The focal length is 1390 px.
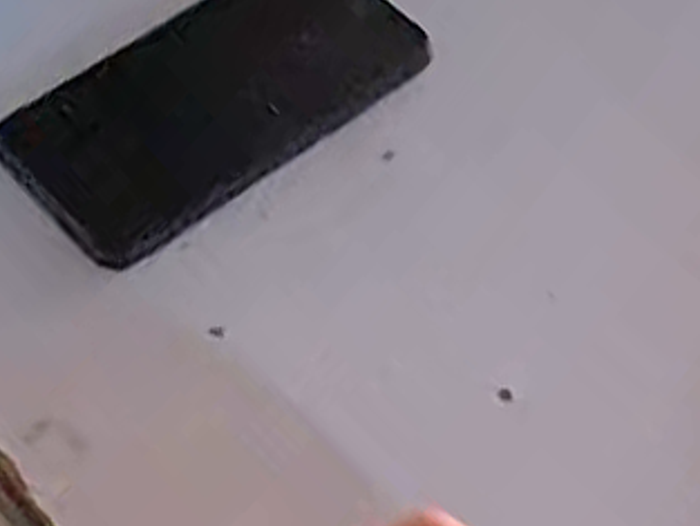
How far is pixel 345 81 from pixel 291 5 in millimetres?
41

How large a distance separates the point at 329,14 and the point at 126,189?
0.109 m

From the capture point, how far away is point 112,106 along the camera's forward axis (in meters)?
0.510

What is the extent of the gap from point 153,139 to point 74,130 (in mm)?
29

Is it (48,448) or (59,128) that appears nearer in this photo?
(48,448)

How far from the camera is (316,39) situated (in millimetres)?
530

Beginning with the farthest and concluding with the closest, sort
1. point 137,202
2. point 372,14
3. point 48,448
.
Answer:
1. point 372,14
2. point 137,202
3. point 48,448

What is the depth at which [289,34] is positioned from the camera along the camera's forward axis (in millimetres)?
531

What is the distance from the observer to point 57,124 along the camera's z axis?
1.653 ft

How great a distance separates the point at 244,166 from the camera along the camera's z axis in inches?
19.77

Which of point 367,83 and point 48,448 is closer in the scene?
point 48,448

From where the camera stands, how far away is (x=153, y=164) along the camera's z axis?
49.9cm

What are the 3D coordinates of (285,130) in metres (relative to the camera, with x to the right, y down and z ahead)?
(-0.024, -0.049, 0.512)

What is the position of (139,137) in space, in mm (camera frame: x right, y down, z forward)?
(-77, -46, 505)

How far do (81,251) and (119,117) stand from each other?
0.057 meters

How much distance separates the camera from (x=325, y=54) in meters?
0.527

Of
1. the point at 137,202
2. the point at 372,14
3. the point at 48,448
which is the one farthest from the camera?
the point at 372,14

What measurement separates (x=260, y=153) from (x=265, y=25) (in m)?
0.058

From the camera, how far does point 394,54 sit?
0.534 meters

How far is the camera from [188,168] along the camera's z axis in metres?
0.499

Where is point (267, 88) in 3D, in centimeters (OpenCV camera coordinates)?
(-3.1, -6.5, 51.9)

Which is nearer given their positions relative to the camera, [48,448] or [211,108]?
[48,448]

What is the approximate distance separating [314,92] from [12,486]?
18.5 centimetres
